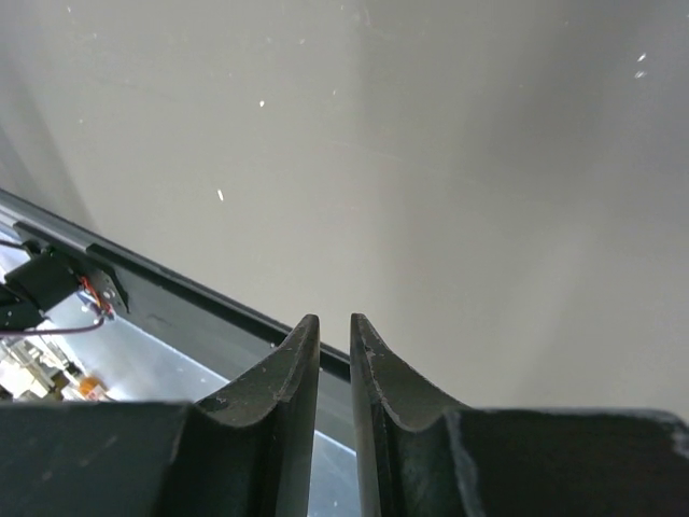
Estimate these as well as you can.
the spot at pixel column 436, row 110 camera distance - 18.1 centimeters.
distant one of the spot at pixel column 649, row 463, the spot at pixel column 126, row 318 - The spot at pixel column 126, row 318.
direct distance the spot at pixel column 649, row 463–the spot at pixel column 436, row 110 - 17.0 centimeters.
